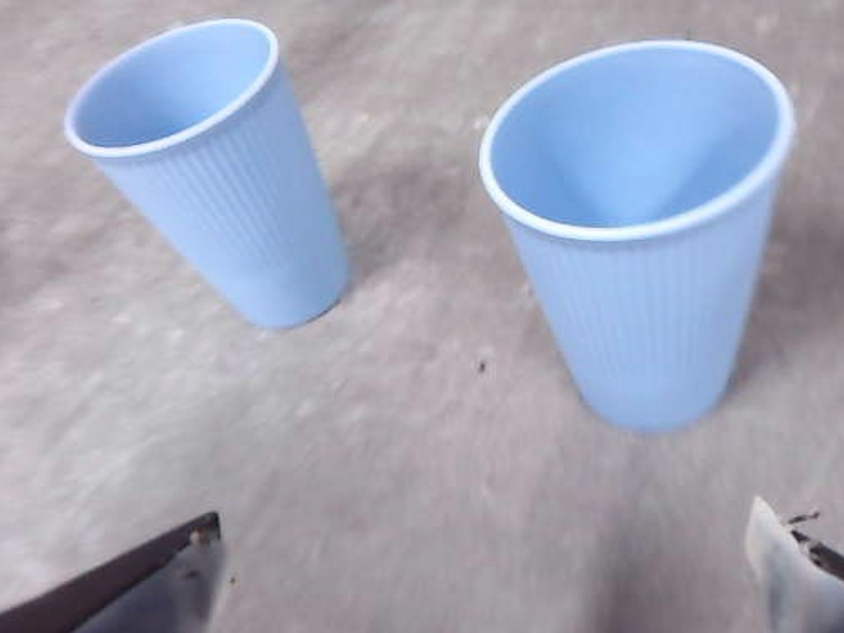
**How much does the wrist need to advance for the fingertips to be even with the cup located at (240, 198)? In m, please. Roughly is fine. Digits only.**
0.17

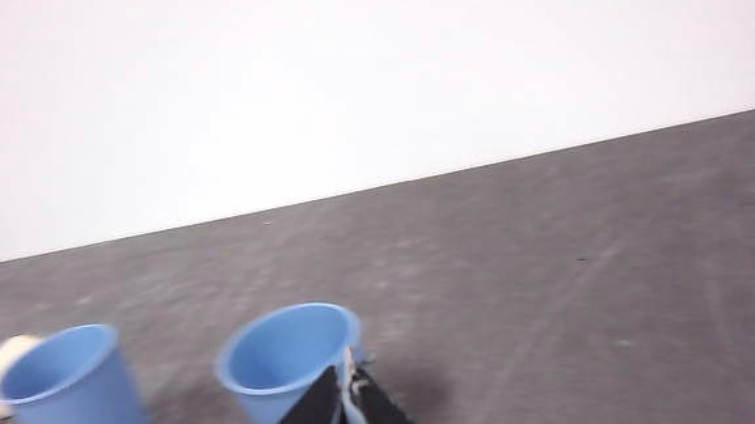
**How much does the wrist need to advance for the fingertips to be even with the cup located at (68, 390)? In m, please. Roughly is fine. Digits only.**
0.20

